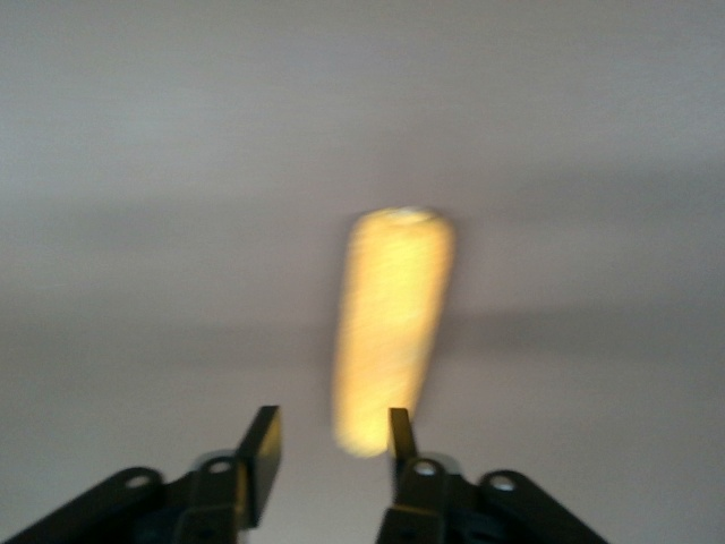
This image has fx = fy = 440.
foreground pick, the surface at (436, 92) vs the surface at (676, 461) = the surface at (436, 92)
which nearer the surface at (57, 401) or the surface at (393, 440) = the surface at (393, 440)
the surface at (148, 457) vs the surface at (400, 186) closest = the surface at (400, 186)
